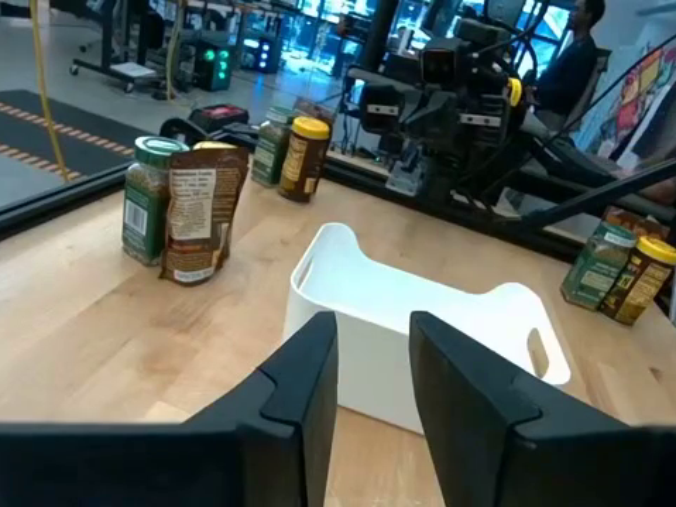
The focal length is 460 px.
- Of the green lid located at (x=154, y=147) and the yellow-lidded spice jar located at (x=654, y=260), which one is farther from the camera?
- The yellow-lidded spice jar
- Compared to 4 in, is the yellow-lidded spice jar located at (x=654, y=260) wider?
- No
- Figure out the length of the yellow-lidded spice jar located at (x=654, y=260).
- 10.8 cm
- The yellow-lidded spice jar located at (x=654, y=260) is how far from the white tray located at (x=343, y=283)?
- 39.6 cm
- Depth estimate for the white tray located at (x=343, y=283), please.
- 40.5 cm
